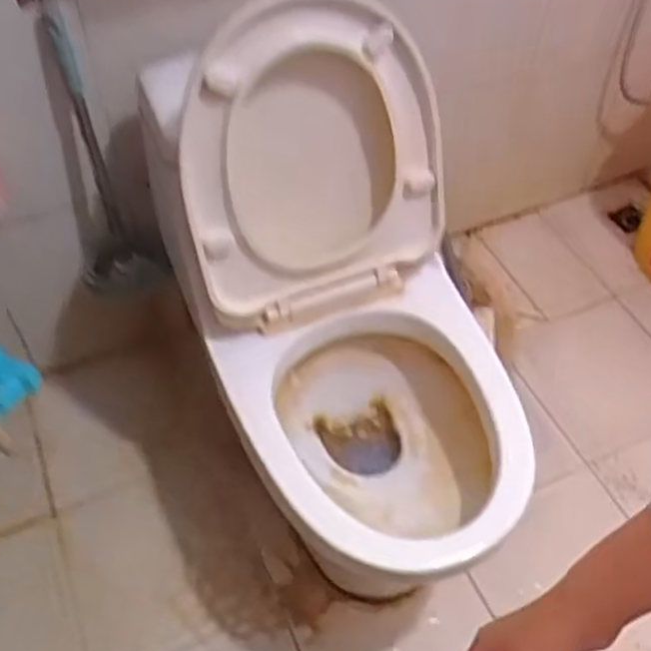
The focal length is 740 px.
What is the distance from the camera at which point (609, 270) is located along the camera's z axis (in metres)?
1.479

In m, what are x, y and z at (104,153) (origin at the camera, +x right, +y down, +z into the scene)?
(-0.324, -0.252, 1.071)

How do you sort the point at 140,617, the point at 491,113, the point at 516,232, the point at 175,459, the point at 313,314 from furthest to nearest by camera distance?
the point at 516,232
the point at 491,113
the point at 175,459
the point at 140,617
the point at 313,314

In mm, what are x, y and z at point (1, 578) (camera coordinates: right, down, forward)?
(-501, 391, 1147)

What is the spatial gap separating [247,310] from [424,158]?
29.6 centimetres

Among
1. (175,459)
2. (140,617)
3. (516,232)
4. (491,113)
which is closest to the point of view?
(140,617)

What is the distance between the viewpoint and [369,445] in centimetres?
112.3

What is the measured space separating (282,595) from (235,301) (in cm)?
49.0

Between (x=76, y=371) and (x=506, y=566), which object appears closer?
(x=506, y=566)

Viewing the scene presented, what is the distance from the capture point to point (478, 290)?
1471mm

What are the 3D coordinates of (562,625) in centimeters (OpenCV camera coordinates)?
(14.7, 18.7, 47.0)

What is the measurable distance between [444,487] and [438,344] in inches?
7.78

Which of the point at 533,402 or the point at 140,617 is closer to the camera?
the point at 140,617

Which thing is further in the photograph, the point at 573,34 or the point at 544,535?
the point at 573,34

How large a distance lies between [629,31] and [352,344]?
85.7 centimetres

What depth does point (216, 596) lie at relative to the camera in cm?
115.1

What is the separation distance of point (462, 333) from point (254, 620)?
1.782 ft

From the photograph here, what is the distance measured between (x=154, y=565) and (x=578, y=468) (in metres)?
0.712

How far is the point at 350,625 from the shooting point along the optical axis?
3.664ft

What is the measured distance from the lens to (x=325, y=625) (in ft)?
3.659

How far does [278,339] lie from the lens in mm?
992

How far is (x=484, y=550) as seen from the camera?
2.727 feet

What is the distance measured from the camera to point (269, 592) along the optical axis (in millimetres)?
1148
